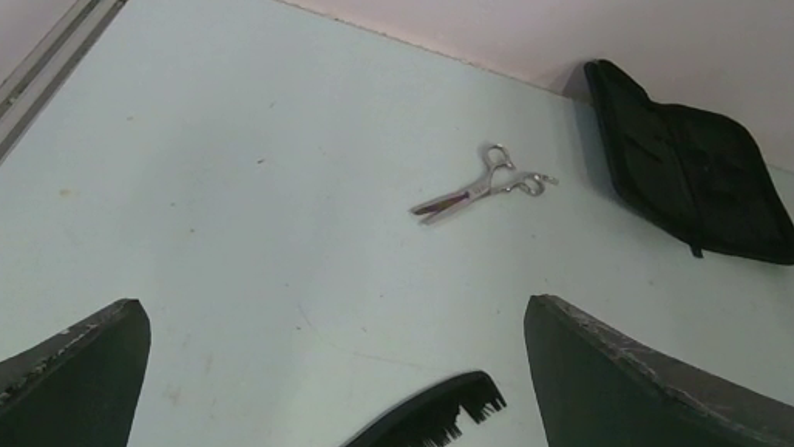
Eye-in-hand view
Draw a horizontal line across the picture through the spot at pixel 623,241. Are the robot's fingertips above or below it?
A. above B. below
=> B
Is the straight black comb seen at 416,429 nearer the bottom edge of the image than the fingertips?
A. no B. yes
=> B
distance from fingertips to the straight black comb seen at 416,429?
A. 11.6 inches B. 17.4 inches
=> A
